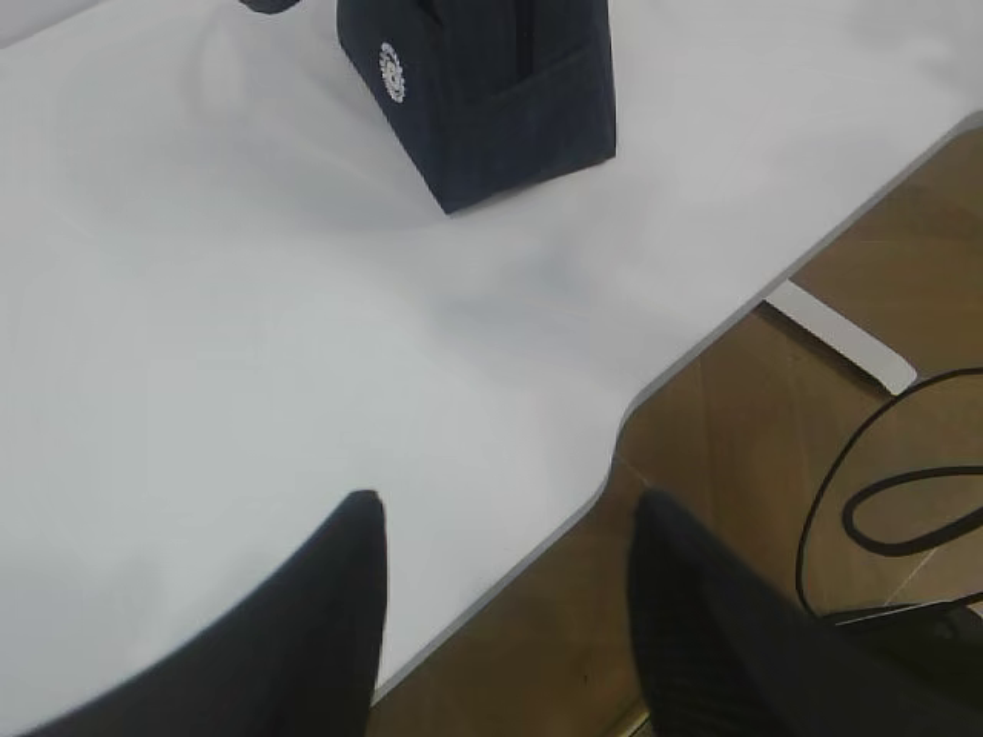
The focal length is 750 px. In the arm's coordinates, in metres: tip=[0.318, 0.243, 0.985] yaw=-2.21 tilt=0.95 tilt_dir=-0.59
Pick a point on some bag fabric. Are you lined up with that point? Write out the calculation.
Bag fabric: at (493, 91)
Going straight down, the gripper lands at: (537, 729)
Gap right in the picture ≈ -0.015 m
Gap up in the picture ≈ 0.313 m
Picture right, in the arm's axes = (cos(yaw), sin(yaw)) = (cos(-2.21), sin(-2.21)) = (-0.597, -0.803)
Picture up, in the arm's axes = (-sin(yaw), cos(yaw)) = (0.803, -0.597)
Move = gap right × picture right + gap up × picture up = -0.015 × (-0.597, -0.803) + 0.313 × (0.803, -0.597) = (0.260, -0.175) m
New position = tip + move = (0.318, 0.243) + (0.260, -0.175) = (0.578, 0.068) m
Distance to move = √(0.260² + (-0.175)²) = 0.313 m
Lined up (within 0.02 m)? 0.313 ≥ 0.02, so no
